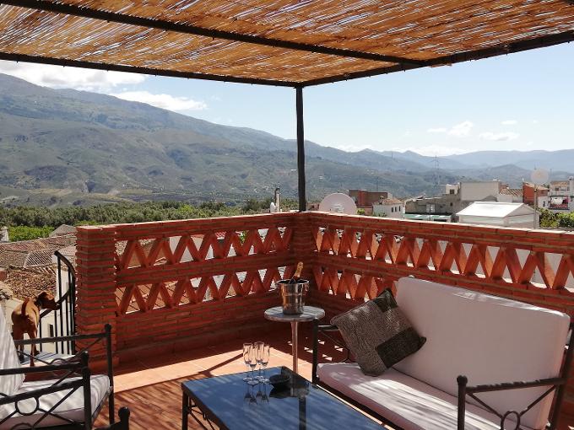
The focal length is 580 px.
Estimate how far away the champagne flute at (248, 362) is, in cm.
306.2
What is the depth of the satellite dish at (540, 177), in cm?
660.2
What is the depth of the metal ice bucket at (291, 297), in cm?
385.9
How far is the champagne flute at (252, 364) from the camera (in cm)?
305.1
